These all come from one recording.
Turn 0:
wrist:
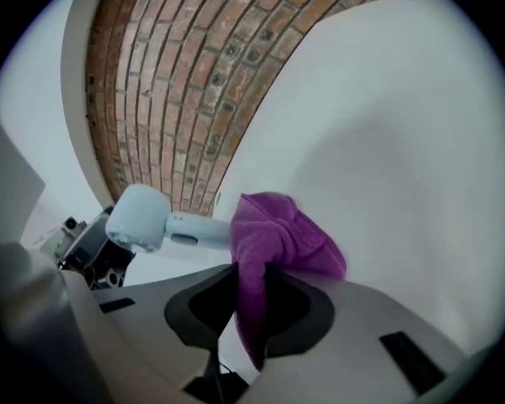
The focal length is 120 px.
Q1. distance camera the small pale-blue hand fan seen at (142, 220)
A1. 8.9 centimetres.

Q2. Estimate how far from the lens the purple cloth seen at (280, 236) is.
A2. 10.3 centimetres.

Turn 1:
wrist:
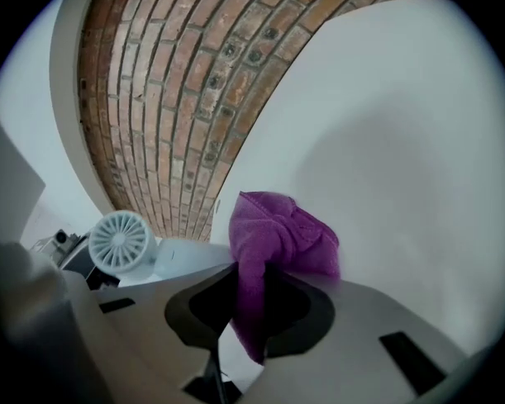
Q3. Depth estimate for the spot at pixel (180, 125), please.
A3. 33.3 centimetres.

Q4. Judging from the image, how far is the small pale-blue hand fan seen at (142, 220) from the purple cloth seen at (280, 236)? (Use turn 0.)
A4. 12.4 centimetres.

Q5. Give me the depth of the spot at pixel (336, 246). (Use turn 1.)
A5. 10.0 centimetres.

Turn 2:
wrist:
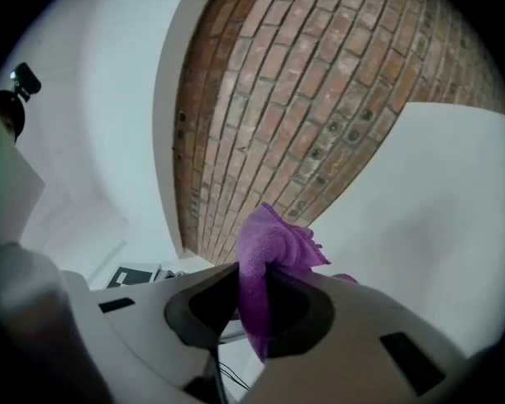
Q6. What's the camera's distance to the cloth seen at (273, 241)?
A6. 9.8 centimetres.

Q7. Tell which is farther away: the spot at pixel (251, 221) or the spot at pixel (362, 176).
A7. The spot at pixel (362, 176).

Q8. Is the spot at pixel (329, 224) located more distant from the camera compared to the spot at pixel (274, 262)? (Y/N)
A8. Y.

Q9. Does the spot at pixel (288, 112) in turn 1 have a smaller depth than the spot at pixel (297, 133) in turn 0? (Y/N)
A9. N.

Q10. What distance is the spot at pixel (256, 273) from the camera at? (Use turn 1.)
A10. 9.6 centimetres.

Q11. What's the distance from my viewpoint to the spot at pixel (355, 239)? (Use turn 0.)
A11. 7.7 centimetres.

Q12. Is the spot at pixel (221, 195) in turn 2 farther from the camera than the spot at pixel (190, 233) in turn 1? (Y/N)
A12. N.

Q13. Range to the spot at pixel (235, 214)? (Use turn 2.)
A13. 62.5 centimetres.

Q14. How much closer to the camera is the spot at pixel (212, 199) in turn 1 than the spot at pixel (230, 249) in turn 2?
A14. 23.0 centimetres.

